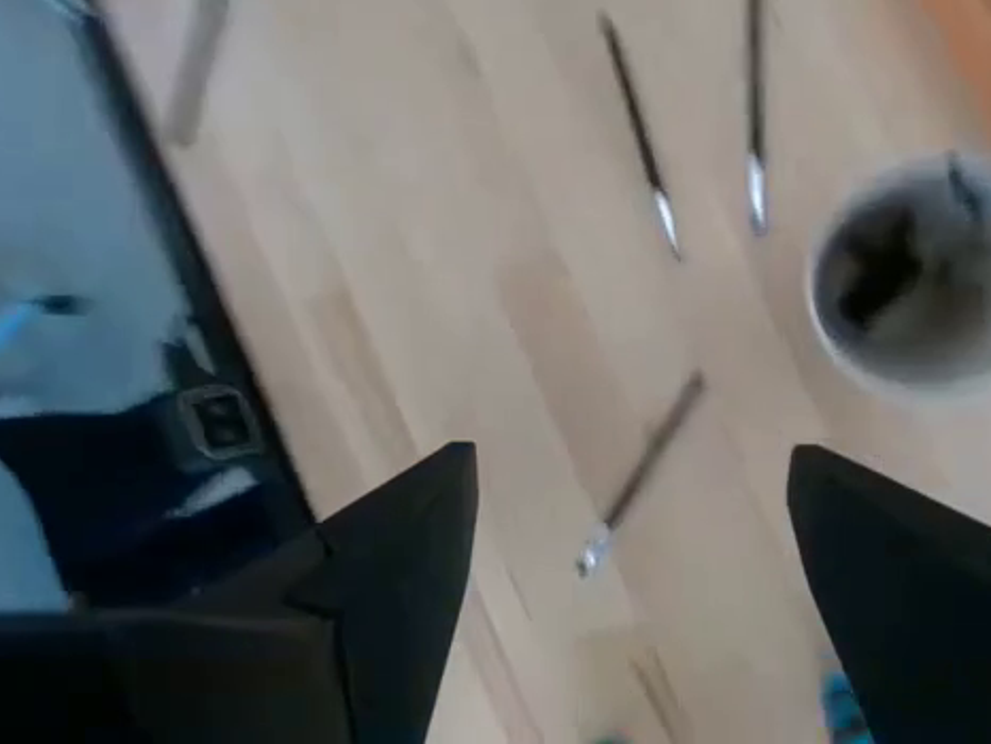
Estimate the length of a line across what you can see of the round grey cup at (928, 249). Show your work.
True size: about 8.4 cm
Edge pixels: (907, 165), (963, 390)
Size in the image = sqrt((963 - 907)^2 + (390 - 165)^2) = 232 px
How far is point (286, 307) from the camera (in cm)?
46.5
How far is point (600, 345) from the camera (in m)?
0.41
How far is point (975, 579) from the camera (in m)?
0.07
